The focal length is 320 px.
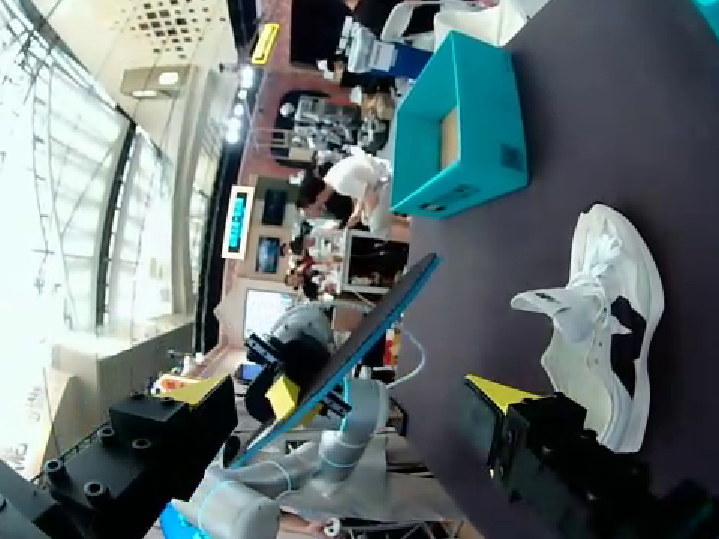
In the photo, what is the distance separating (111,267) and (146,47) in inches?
168.59

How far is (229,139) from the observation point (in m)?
6.036

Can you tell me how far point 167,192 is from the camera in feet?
17.741

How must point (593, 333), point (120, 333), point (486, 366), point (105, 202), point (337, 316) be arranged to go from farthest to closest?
point (120, 333) → point (105, 202) → point (337, 316) → point (486, 366) → point (593, 333)

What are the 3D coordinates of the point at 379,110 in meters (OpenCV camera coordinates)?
(0.295, -2.210, 3.979)

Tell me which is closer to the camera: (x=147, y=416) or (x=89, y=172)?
(x=147, y=416)

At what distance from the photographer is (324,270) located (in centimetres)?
298.9

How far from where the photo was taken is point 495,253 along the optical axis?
0.559 meters

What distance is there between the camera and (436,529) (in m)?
1.634

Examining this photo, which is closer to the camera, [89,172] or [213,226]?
[89,172]

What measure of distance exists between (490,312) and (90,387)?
5.423 meters

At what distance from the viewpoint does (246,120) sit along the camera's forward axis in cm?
593.9

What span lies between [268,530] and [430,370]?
0.546m

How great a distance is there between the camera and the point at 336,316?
2809 mm

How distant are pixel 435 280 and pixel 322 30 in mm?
5983

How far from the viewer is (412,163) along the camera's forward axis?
796 mm

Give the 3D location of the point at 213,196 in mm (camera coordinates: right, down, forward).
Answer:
(-3217, -1606, 6313)

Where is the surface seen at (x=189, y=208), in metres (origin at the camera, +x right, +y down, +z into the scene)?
(-3.537, -1.265, 5.818)

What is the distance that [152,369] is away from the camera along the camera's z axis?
4939mm

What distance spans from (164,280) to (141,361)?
1835 millimetres

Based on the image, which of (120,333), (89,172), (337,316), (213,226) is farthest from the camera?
(213,226)

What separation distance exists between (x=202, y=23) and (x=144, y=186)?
340.9 cm

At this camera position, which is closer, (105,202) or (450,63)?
(450,63)
